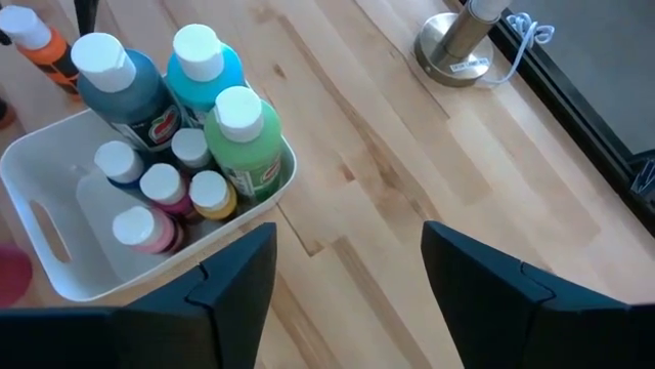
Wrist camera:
**How far forward is the white cap near (100, 59), measured from the fingertips along where the gripper points? Reply in plain English.**
Close to 4.1 inches.

**Should the end effector go left or right so it's aligned with the orange bottle near (39, 41)? Reply in plain English.**
I'm going with left.

**Could you estimate how far the white tray near (55, 182) is from the fingertips of the gripper? Reply in plain English.**
Close to 12.2 inches.

**how far to the blue bottle near (206, 70) from the fingertips
Reply in plain English.**
approx 6.1 inches

**Where do I need to move, side to side and up and down, to be pointing at the white cap near (100, 59)? Reply in plain English.**
It needs 5.5 inches left and 2.1 inches up.

**How far ahead, along the approach direction, is the orange bottle near (39, 41) from the gripper fingers? Reply in plain English.**
7.8 inches or so.

